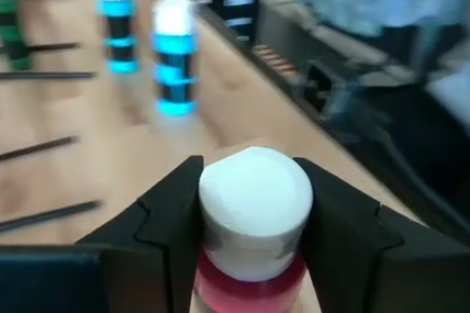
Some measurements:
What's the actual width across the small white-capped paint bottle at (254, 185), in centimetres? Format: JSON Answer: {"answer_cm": 2.4}
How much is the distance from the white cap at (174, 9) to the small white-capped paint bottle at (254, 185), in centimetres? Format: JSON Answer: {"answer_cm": 21.2}
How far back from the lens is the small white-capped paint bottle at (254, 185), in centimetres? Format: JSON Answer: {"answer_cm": 8.5}
